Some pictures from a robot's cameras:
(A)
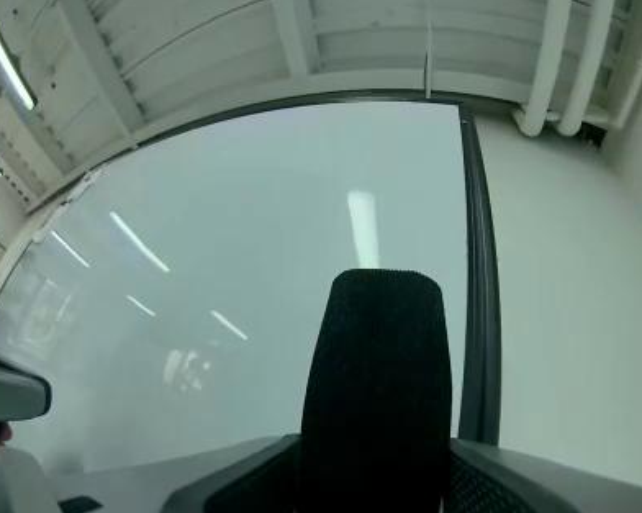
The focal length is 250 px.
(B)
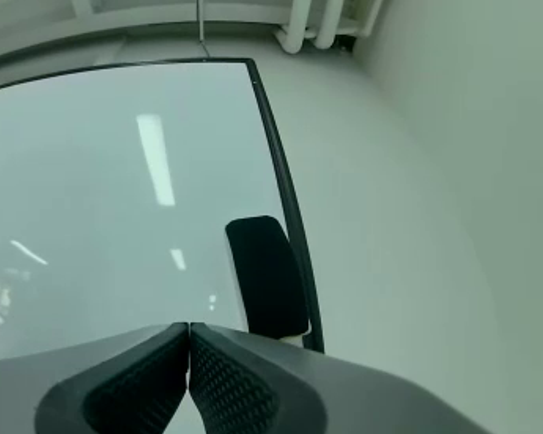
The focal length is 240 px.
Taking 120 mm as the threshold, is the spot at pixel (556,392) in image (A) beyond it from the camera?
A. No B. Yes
B. Yes
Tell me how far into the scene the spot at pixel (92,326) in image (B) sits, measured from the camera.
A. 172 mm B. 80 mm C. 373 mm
A. 172 mm
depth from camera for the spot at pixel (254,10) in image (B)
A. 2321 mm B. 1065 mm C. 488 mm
B. 1065 mm
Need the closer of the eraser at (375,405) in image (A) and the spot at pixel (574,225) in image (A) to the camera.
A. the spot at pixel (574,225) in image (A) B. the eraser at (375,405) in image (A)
B. the eraser at (375,405) in image (A)
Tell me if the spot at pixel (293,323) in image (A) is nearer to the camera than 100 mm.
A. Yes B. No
B. No
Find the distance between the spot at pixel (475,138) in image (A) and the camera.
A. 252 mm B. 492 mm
A. 252 mm
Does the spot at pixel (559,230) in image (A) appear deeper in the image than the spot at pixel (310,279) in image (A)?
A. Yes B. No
A. Yes
